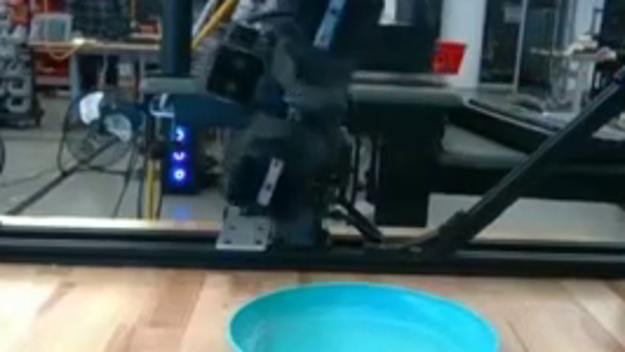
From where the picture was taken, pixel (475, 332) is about 549 millimeters away.
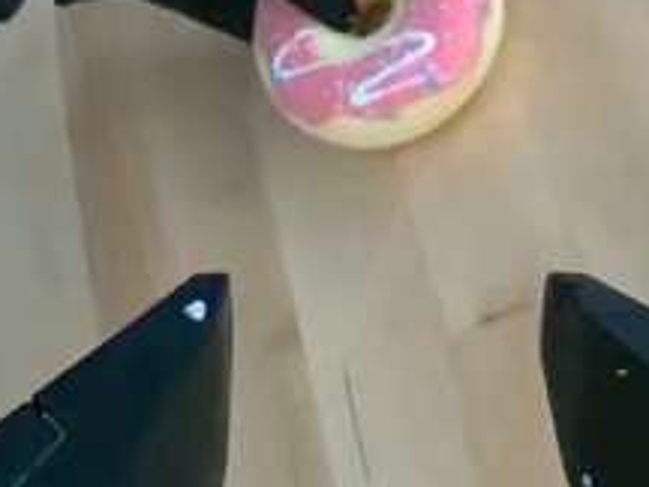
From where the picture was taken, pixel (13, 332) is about 364 millimeters away.
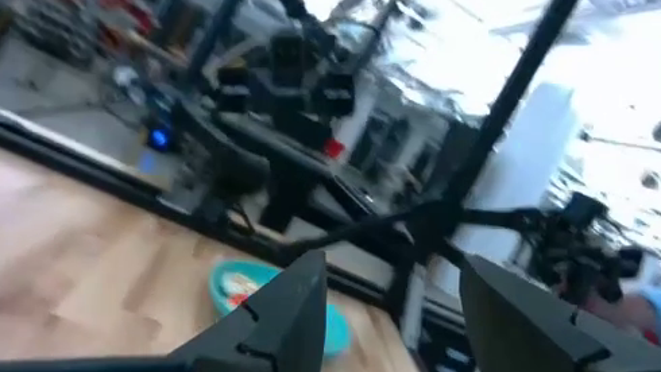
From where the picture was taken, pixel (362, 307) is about 764 millimeters away.
